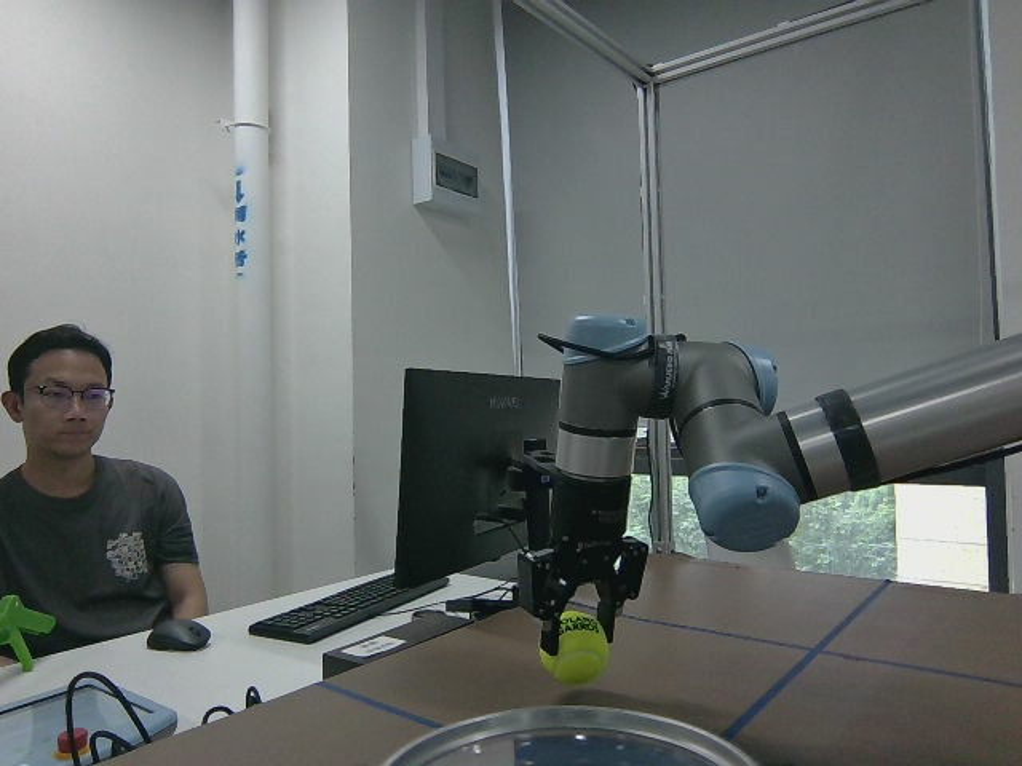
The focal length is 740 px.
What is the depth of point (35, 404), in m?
1.44
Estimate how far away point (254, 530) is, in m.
2.58
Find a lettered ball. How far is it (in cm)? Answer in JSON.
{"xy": [583, 653], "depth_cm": 71.7}
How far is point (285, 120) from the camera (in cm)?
264.3
